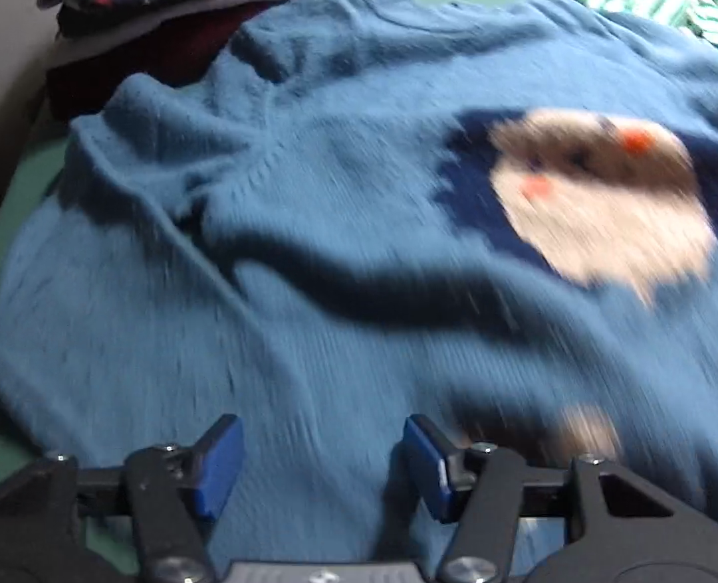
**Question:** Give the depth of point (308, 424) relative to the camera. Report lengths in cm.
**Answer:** That's 17.0 centimetres.

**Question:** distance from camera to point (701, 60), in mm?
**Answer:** Roughly 289 millimetres from the viewpoint.

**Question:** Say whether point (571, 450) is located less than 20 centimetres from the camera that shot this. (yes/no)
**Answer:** Yes.

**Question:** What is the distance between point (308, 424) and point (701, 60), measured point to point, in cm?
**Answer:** 38.9 centimetres

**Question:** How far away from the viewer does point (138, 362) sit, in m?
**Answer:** Roughly 0.194 metres.

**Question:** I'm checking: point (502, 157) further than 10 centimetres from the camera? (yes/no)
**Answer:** Yes.

